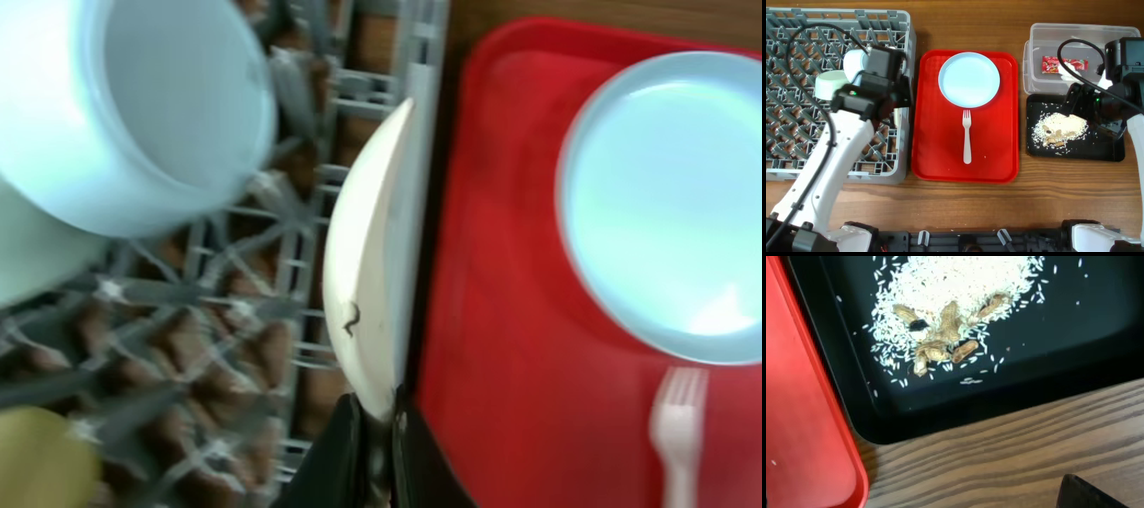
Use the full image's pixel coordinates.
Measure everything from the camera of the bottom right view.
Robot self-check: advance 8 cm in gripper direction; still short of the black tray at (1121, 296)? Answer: Yes
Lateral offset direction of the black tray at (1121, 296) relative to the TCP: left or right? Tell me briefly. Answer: From the hand's current position, the black tray at (1121, 296) is to the right.
